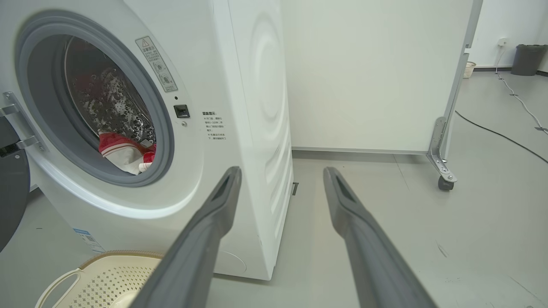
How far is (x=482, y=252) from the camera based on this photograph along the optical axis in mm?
538

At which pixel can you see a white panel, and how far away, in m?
(368, 77), 0.774 m

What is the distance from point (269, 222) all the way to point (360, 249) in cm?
45.6

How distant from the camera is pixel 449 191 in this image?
0.75 m

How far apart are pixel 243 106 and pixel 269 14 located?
265 mm

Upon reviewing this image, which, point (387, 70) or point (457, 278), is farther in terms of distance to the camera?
point (387, 70)

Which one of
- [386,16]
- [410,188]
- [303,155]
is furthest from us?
[303,155]

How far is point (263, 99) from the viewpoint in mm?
431

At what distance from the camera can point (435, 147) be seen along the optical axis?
84.4 centimetres

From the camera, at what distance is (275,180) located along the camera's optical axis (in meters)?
0.56

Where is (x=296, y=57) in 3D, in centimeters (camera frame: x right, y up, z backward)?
(9.5, 43.5, -80.2)

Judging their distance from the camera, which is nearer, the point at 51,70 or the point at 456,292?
the point at 51,70

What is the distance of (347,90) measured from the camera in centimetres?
81.6

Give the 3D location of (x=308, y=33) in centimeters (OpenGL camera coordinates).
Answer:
(13.4, 49.7, -74.8)

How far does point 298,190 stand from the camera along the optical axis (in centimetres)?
87.1

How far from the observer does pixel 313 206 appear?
0.78m

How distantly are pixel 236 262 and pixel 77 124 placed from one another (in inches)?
19.01

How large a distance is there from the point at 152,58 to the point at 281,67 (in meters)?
0.37
